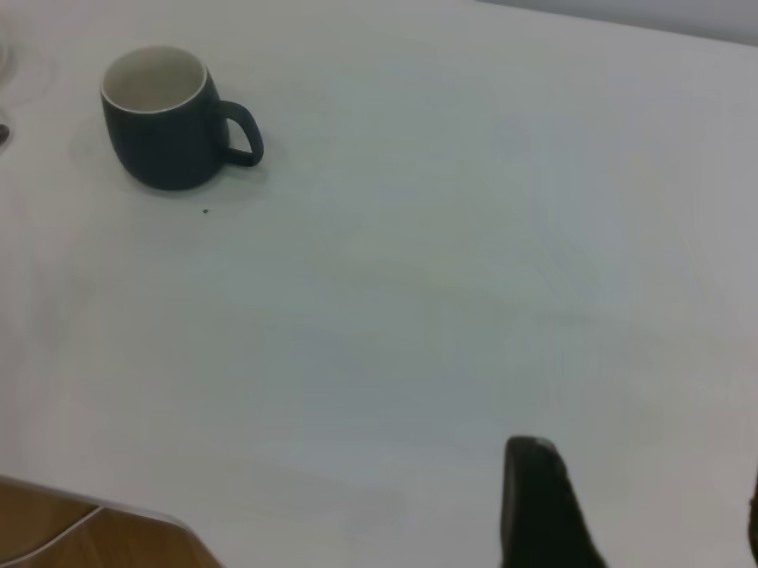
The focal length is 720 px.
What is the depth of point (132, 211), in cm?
58.4
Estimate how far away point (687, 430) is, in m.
0.479
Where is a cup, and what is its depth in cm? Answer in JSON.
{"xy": [167, 115], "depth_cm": 52.7}
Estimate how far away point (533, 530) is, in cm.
9.4
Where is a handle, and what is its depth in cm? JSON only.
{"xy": [232, 111], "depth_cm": 56.5}
